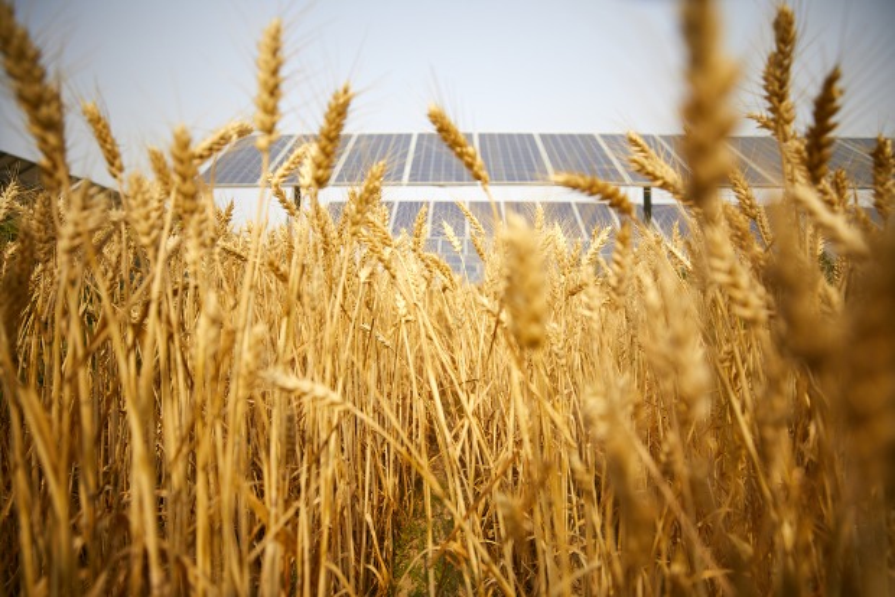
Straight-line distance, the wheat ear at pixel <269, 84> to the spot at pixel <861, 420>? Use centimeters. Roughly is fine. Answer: 39
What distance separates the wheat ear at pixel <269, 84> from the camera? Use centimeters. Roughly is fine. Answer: 32
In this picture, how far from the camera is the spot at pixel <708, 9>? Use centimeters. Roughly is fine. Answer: 26
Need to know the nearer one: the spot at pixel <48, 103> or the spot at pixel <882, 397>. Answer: spot at pixel <882, 397>
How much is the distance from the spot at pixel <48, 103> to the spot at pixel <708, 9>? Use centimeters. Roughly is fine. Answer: 39
